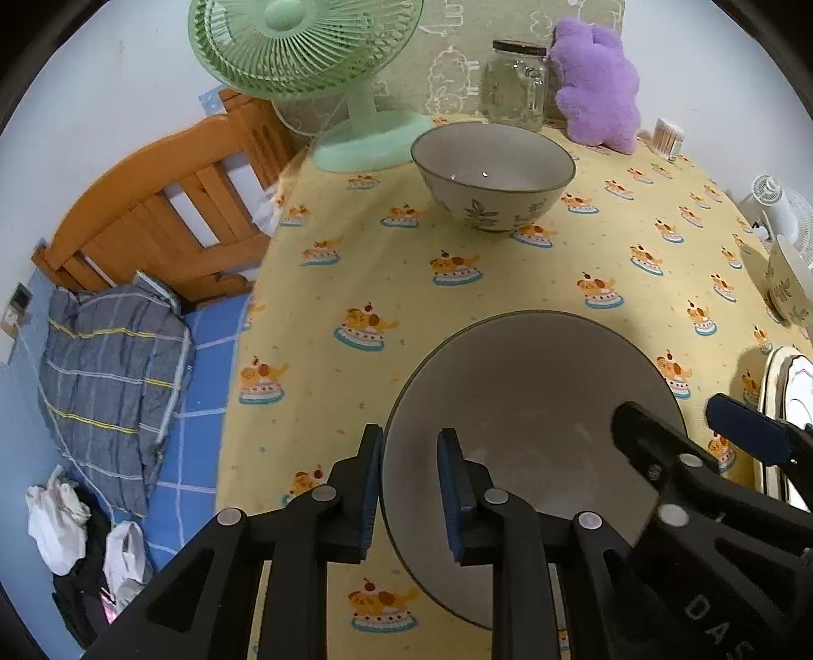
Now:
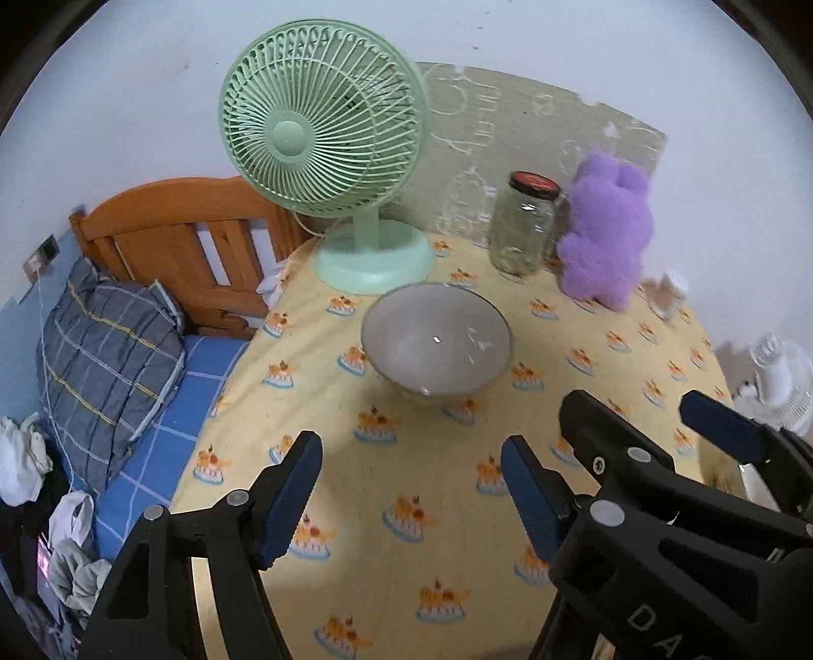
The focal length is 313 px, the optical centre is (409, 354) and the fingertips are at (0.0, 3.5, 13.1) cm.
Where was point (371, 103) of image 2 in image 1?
out of view
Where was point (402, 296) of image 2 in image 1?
[440, 135]
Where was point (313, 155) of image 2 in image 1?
[311, 23]
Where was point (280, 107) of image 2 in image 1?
out of view
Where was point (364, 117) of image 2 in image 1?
out of view
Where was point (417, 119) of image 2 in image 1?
out of view
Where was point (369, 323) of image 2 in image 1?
[420, 155]
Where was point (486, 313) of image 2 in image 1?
[533, 137]
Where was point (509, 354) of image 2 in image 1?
[572, 167]
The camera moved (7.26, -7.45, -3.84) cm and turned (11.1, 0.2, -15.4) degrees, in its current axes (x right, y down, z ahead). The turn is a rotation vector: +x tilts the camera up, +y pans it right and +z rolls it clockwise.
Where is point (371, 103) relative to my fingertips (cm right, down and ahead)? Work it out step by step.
In image 1: out of view, so can't triangulate
Depth by eye ~ 17.6 cm
Right of the camera ~ -2.9 cm
Down from the camera ~ -18.7 cm
Offset = (right, down, depth) - fingertips = (-2.9, -18.7, 17.6) - (0.0, 3.5, 13.1) = (-2.9, -22.2, 4.5) cm
If I closed now, would that point be between the fingertips? no
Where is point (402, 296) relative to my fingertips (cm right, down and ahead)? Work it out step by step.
In image 1: (440, 135)
Lens distortion: too large to triangulate
Depth by eye ~ 28.8 cm
Right of the camera = (x - centre x) * depth / focal length = (402 - 409) * 28.8 / 313 = -0.6 cm
Down from the camera = (y - centre y) * depth / focal length = (296 - 354) * 28.8 / 313 = -5.3 cm
Offset = (right, down, depth) - fingertips = (-0.6, -5.3, 28.8) - (0.0, 3.5, 13.1) = (-0.6, -8.8, 15.7) cm
If I closed now, would that point be between the fingertips? no
